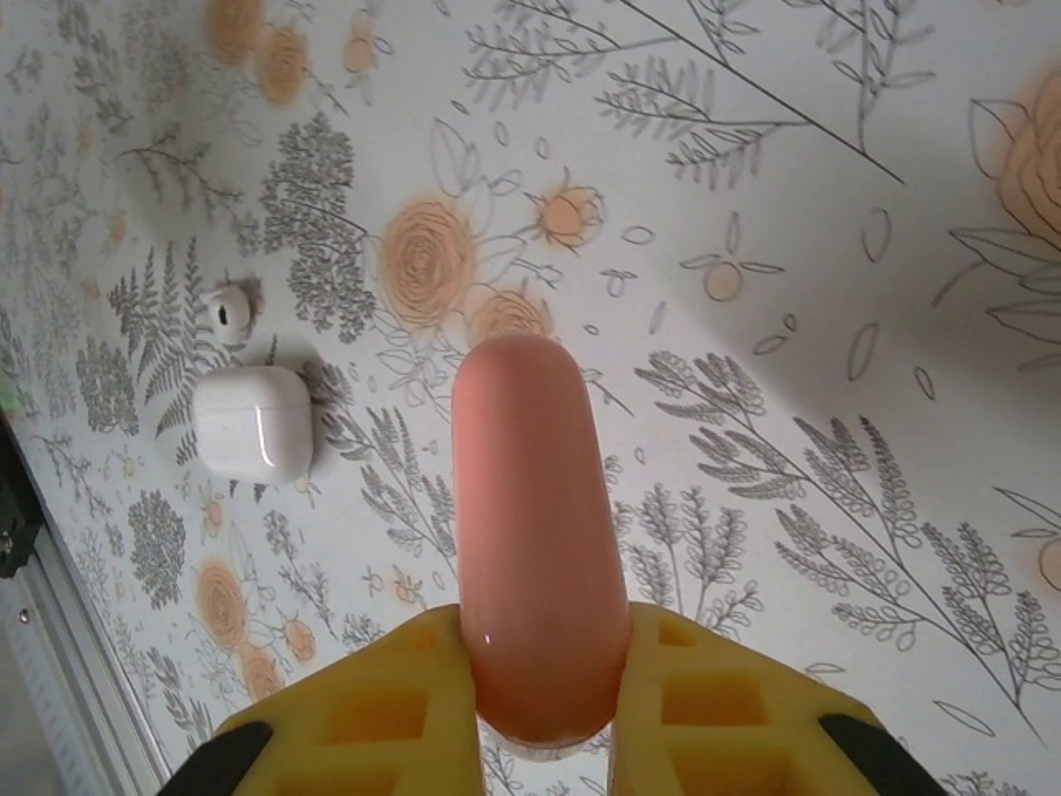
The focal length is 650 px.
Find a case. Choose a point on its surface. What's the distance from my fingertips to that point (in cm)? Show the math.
Where the fingertips would meet: pixel (543, 644), depth ≈ 9.3 cm
Case: pixel (252, 423), depth ≈ 23.5 cm
Forward = object depth - fingertip depth = 23.5 - 9.3 = 14.2 cm
Right of the fingertips ≈ -10.4 cm
Down from the fingertips ≈ -2.6 cm
Distance = √(forward² + right² + down²) = √(14.2² + (-10.4)² + (-2.6)²) = 17.8 cm
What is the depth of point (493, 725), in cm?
7.7
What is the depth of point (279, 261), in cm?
25.1
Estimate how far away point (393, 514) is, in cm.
22.5
